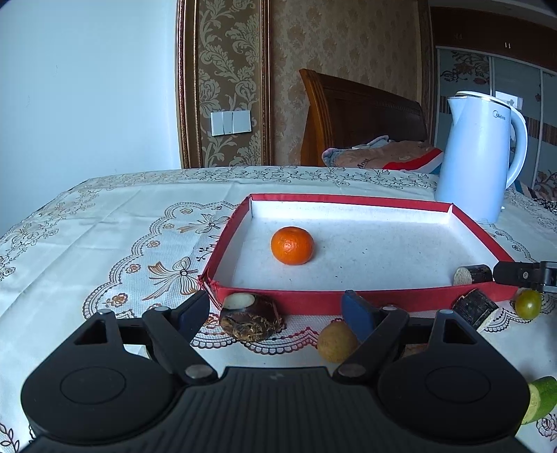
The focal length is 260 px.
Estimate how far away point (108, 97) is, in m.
0.647
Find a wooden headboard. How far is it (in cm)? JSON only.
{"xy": [359, 122], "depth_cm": 136.8}
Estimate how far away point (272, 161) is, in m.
1.183
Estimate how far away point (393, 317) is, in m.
0.088
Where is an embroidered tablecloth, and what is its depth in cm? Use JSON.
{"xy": [104, 223], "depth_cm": 36.0}
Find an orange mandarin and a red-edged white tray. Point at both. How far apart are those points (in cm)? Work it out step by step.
Orange mandarin: pixel (291, 245), depth ≈ 25.3 cm
Red-edged white tray: pixel (347, 200), depth ≈ 35.1 cm
Gap across the image ≈ 10.1 cm
Depth gap = 35.1 - 25.3 = 9.8 cm
Distance = √(gap across the image² + depth gap²) = √(10.1² + 9.8²) = 14.1 cm
